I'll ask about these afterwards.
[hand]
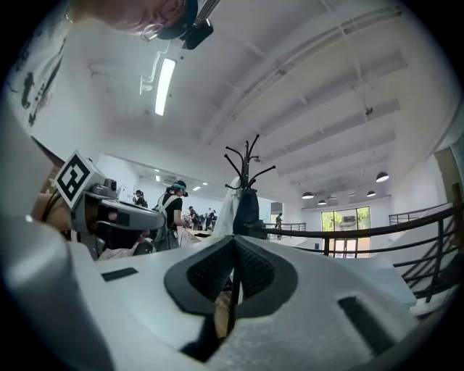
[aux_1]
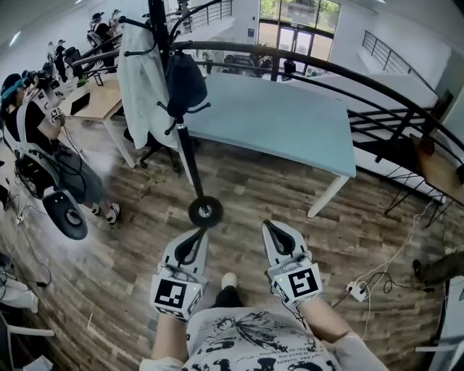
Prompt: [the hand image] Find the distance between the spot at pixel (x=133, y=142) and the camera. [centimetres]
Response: 242 cm.

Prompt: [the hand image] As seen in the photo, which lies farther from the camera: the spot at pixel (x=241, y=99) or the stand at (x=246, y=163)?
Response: The spot at pixel (x=241, y=99).

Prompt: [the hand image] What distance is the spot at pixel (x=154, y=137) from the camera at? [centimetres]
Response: 278 cm.

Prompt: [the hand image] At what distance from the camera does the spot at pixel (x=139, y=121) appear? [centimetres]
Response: 243 cm.

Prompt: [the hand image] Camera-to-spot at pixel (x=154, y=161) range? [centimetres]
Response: 283 cm.

